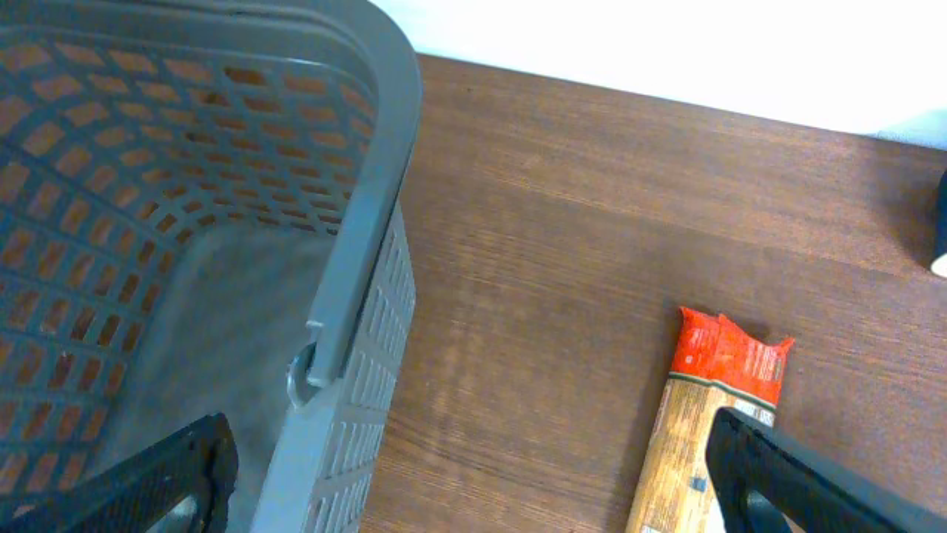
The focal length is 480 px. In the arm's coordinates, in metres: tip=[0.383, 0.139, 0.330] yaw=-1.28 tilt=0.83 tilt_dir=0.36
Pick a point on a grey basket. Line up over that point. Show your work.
Grey basket: at (201, 116)
Where the gripper would land: (502, 452)
Error right in the image ≈ -0.192 m
Error up in the image ≈ 0.204 m
Image right, in the arm's axes = (cos(yaw), sin(yaw)) = (cos(-1.28), sin(-1.28)) = (0.287, -0.958)
Image up, in the arm's axes = (-sin(yaw), cos(yaw)) = (0.958, 0.287)
Move = error right × image right + error up × image up = -0.192 × (0.287, -0.958) + 0.204 × (0.958, 0.287) = (0.140, 0.242) m
New position = tip + move = (0.383, 0.139) + (0.140, 0.242) = (0.523, 0.381) m
Length of the move = √(0.140² + 0.242²) = 0.280 m
Lined up before the move (within 0.02 m)? 0.280 ≥ 0.02, so no
